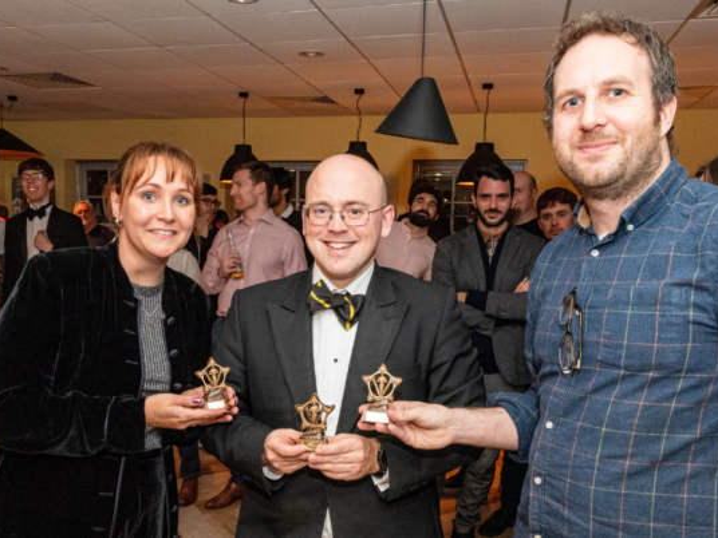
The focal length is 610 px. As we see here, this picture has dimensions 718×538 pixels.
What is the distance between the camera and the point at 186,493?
3.59 meters

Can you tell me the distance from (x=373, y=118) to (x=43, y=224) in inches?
222

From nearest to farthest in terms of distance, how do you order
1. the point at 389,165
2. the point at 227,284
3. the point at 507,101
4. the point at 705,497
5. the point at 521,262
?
the point at 705,497 < the point at 521,262 < the point at 227,284 < the point at 507,101 < the point at 389,165

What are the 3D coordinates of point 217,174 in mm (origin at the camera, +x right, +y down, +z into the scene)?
(-2215, -1476, 9469)

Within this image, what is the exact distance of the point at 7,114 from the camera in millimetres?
8989

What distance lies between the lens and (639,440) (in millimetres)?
1205

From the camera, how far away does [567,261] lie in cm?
143

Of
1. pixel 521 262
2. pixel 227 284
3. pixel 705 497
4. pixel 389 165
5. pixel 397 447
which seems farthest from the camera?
pixel 389 165

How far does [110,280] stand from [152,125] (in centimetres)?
859

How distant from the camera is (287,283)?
1680 mm

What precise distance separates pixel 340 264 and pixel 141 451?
718 mm

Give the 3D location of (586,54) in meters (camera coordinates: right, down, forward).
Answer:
(0.46, -0.43, 1.27)

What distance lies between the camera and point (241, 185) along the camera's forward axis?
158 inches

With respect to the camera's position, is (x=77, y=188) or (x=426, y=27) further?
(x=77, y=188)

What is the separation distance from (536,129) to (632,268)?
7578 mm

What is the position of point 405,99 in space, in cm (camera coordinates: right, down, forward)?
(31, -116, 424)

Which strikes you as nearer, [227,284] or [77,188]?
[227,284]

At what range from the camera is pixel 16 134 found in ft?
32.2

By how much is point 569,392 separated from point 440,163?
25.5 feet

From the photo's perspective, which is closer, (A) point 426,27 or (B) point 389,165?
(A) point 426,27

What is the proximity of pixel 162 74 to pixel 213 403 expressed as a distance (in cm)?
560

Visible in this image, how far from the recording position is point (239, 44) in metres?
5.08

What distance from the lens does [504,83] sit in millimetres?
6501
